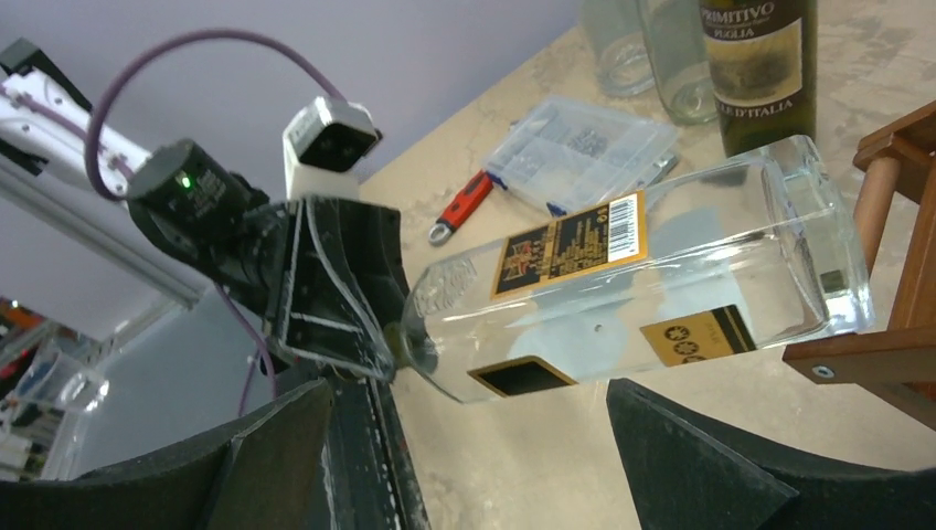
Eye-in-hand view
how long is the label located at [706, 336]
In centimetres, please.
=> It's 3.6 cm long.
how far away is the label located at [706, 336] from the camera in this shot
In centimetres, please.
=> Around 19.0 cm.
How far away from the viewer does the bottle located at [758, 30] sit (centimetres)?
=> Approximately 33.4 cm.
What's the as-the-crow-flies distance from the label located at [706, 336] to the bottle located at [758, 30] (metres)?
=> About 0.266 m, straight-line.
